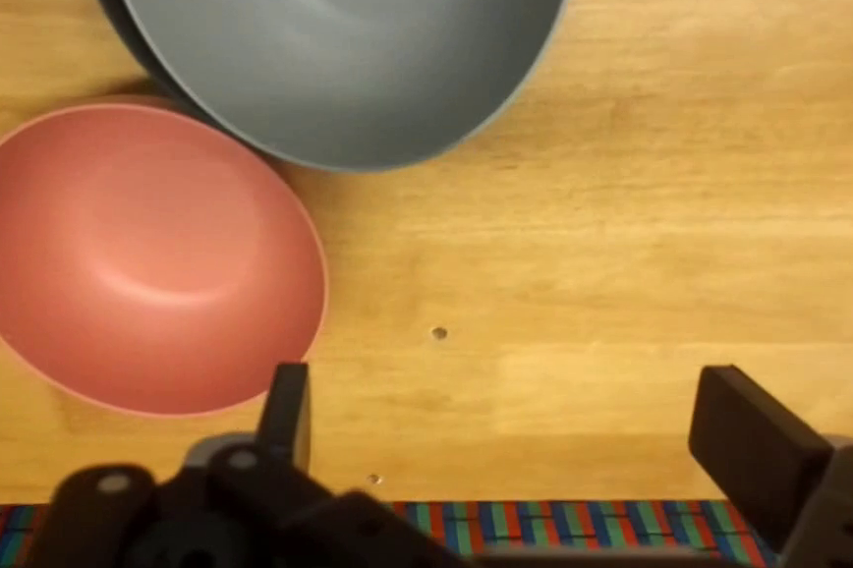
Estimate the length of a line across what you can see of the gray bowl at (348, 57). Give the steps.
Real span: about 14.5 cm
Opposite edges: (157, 63), (535, 63)
Apparent span = 535 - 157 = 378 px
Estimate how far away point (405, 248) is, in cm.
40.4
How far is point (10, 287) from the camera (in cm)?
35.4
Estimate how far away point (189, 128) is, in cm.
35.1
